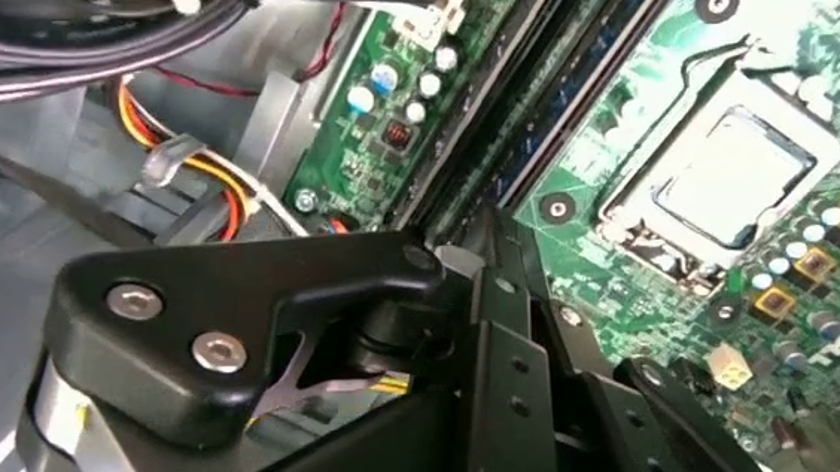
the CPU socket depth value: 0.18m
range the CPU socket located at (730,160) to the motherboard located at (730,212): 0.02m
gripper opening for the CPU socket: 0.07m
